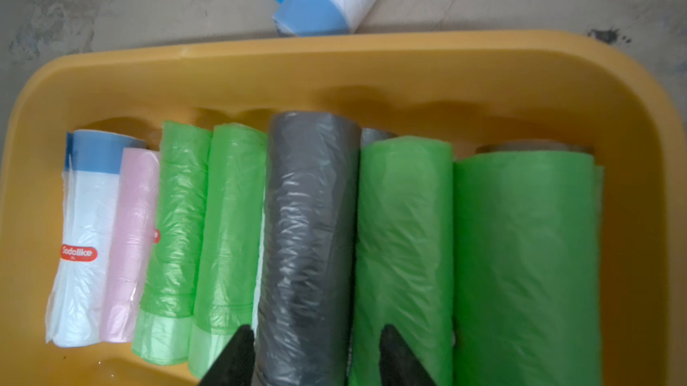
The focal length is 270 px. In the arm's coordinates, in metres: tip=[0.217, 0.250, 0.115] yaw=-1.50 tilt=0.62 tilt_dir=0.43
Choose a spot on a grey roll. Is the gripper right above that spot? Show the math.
Grey roll: at (305, 225)
Going straight down, the gripper lands at: (328, 328)
Offset right in the image ~ -0.009 m
Offset up in the image ~ 0.040 m
Image right, in the arm's axes = (cos(yaw), sin(yaw)) = (cos(-1.50), sin(-1.50)) = (0.071, -0.997)
Image up, in the arm's axes = (-sin(yaw), cos(yaw)) = (0.997, 0.071)
Move = offset right * image right + offset up * image up = -0.009 * (0.071, -0.997) + 0.040 * (0.997, 0.071) = (0.039, 0.012) m
Goal = tip + move = (0.217, 0.250) + (0.039, 0.012) = (0.256, 0.262) m
Distance to move = sqrt(0.039**2 + 0.012**2) = 0.041 m
Lined up (within 0.02 m)? 0.041 >= 0.02, so no
